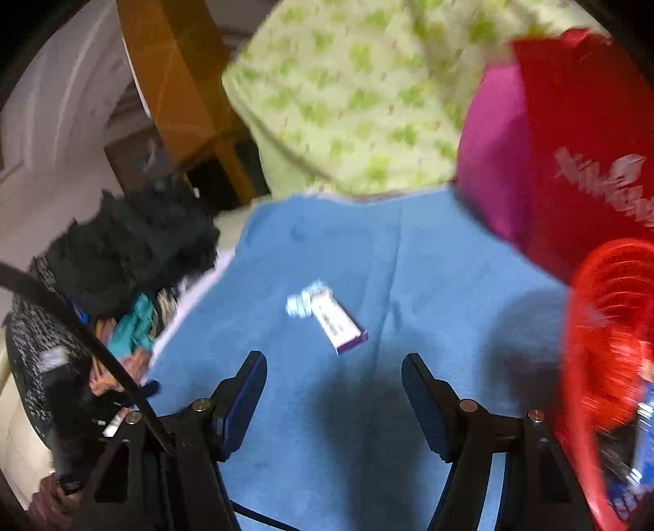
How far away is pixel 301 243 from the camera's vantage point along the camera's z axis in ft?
2.104

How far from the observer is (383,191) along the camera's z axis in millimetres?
768

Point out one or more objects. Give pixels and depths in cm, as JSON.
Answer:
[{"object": "carton", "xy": [339, 322], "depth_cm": 33.2}, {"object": "tissue", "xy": [300, 302], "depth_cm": 40.0}]

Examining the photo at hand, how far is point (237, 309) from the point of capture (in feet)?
1.684

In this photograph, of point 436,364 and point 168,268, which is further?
point 168,268

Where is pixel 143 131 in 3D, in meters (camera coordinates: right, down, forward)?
(-3.322, -2.769, 2.831)

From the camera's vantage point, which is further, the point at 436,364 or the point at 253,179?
the point at 253,179

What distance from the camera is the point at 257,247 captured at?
718 mm

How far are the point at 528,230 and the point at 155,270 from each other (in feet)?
3.027

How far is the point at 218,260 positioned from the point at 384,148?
2.370 feet

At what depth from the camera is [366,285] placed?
1.344 feet

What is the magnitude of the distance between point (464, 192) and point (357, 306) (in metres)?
0.397

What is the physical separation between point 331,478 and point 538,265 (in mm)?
396

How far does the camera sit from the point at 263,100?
0.843m

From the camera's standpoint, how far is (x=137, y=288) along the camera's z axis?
0.603 metres

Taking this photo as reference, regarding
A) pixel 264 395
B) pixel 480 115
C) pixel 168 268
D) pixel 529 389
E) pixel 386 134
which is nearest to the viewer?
pixel 529 389

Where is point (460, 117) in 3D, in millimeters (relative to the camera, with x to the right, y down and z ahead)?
(428, -564, 604)

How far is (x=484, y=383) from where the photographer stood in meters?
0.211
